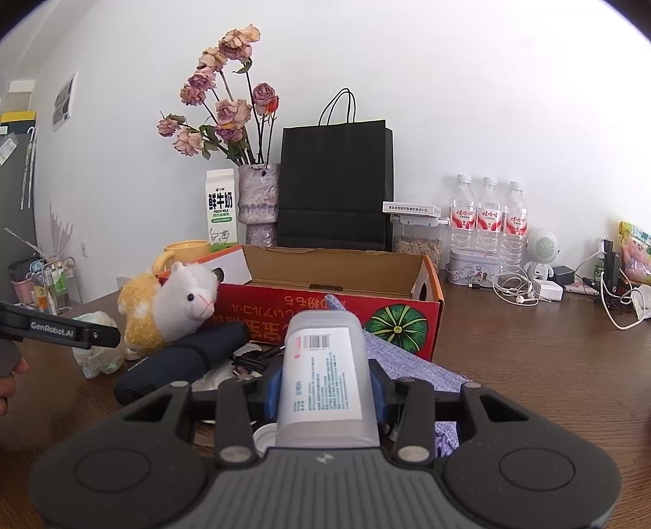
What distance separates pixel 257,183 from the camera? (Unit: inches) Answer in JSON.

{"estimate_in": 26.6}

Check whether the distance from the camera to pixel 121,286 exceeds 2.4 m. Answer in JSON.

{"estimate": false}

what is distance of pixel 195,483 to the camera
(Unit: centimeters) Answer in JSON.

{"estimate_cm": 4.4}

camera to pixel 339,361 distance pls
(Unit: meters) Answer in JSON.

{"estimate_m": 0.114}

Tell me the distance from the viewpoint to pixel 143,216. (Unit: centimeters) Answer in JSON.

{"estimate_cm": 102.0}

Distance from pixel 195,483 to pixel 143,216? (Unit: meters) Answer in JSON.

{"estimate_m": 1.251}

